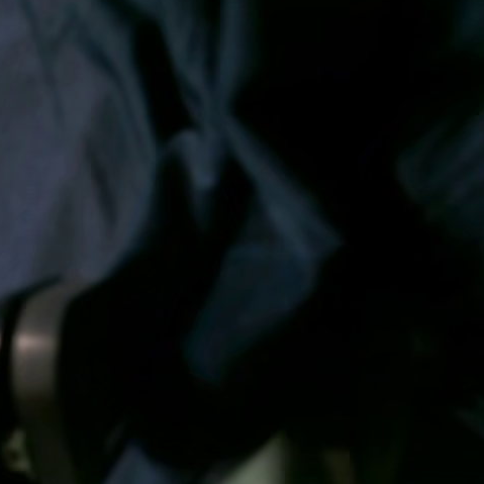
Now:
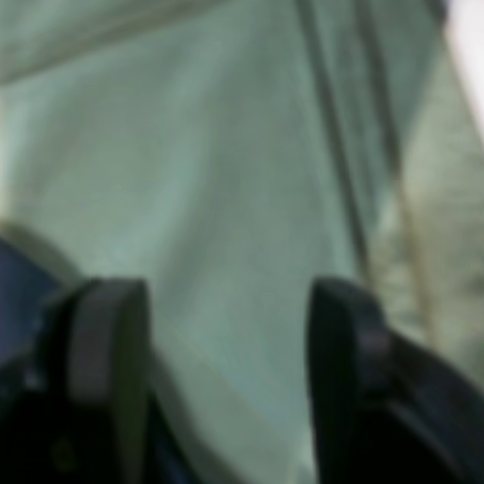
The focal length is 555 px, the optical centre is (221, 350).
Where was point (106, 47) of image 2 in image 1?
out of view
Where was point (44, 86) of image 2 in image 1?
out of view
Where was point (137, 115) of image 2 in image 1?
out of view
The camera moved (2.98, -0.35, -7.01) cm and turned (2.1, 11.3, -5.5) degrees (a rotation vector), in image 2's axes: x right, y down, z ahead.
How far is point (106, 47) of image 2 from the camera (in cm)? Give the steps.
In image 1: out of view, so can't triangulate
Estimated depth ≈ 22.3 cm
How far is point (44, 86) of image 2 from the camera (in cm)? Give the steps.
In image 1: out of view, so can't triangulate
Estimated depth ≈ 22.9 cm
